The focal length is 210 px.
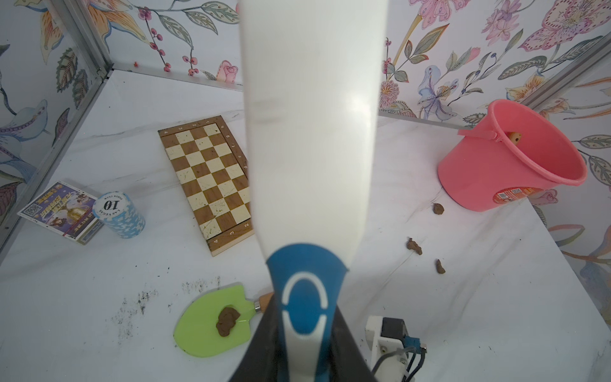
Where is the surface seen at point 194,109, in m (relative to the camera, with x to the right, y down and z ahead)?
(-0.238, -0.157, 0.473)

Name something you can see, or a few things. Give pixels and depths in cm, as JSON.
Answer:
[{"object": "folded wooden chessboard", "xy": [206, 180], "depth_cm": 36.4}, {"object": "printed card pack", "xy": [50, 204], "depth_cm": 30.2}]

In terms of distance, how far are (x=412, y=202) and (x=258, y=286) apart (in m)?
0.384

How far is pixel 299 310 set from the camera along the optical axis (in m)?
0.058

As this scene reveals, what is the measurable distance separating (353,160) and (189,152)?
39.5 cm

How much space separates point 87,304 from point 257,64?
0.391m

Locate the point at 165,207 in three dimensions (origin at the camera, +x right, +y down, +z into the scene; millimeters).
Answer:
(-228, 32, 354)

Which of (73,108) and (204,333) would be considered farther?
(73,108)

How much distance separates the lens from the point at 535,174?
1.288 feet

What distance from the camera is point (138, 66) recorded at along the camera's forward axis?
1.668 feet

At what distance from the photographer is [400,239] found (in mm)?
447

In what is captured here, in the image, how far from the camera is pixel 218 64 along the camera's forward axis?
52.7 centimetres

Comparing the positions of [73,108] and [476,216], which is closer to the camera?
[73,108]

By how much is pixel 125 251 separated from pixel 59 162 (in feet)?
0.622

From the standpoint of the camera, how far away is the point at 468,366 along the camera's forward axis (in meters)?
0.360

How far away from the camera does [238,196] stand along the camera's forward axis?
0.367 metres

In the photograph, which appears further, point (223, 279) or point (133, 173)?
point (133, 173)

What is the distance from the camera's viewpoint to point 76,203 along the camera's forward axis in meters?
0.310
